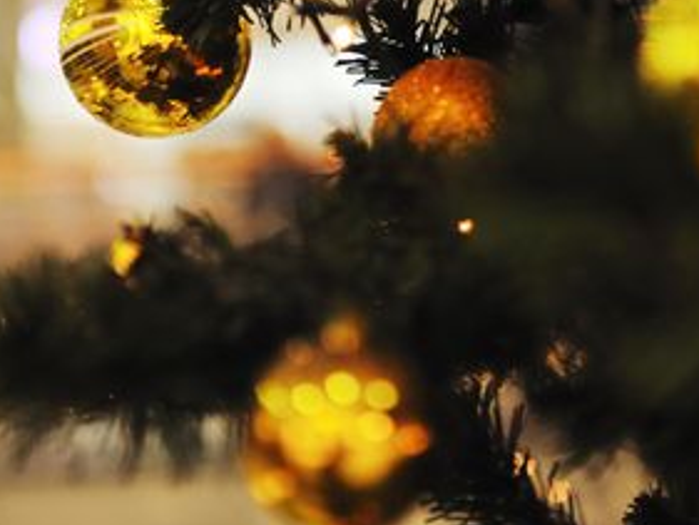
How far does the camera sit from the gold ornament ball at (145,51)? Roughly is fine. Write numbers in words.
ninety-eight centimetres
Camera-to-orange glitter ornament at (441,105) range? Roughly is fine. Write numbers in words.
eighty-three centimetres
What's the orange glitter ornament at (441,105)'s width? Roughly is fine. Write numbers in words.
five centimetres
